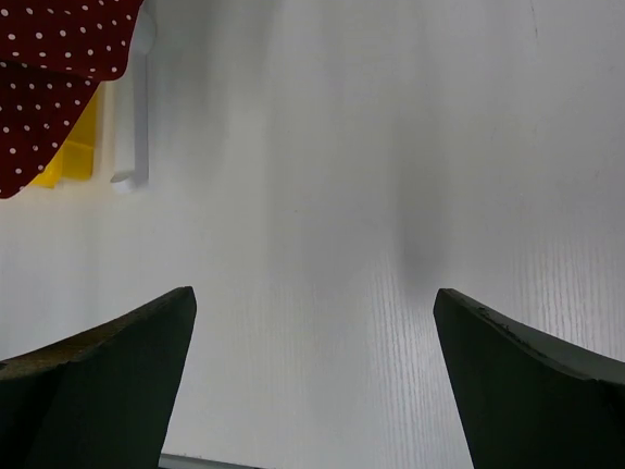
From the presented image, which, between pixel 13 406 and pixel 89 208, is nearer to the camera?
pixel 13 406

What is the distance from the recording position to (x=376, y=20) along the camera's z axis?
0.379 m

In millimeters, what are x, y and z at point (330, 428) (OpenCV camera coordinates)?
(17, 173, 383)

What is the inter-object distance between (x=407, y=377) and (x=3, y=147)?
0.328 metres

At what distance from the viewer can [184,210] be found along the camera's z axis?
442mm

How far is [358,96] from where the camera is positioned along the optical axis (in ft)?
1.244

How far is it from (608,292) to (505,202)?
97 mm

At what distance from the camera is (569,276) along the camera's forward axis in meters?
0.319

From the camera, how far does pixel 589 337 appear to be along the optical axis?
0.313 meters

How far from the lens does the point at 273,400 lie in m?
0.402

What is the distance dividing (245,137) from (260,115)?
0.084ft

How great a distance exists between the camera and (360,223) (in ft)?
1.232

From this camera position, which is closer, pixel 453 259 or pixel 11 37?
pixel 11 37

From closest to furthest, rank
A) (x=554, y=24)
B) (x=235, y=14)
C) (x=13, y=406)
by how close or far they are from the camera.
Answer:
(x=13, y=406) → (x=554, y=24) → (x=235, y=14)

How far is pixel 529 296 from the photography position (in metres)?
0.328

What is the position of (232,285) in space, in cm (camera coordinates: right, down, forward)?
(-7.8, 4.9, 42.0)

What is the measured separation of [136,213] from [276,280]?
179 millimetres
